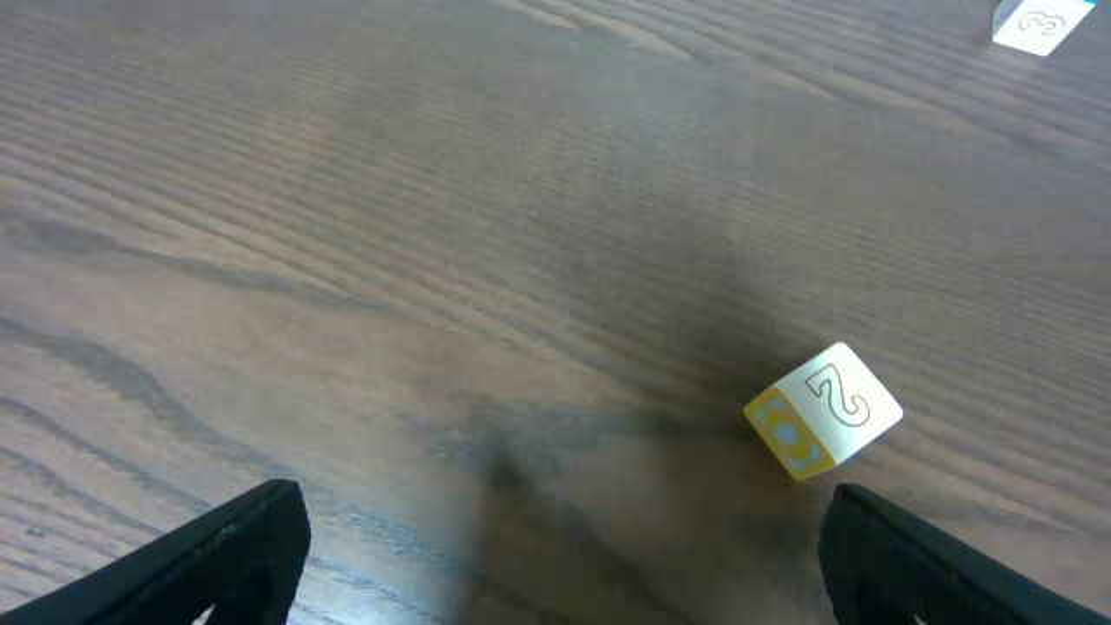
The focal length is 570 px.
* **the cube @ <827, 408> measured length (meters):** 0.040
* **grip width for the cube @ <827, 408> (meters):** 0.029
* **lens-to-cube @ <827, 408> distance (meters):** 0.171
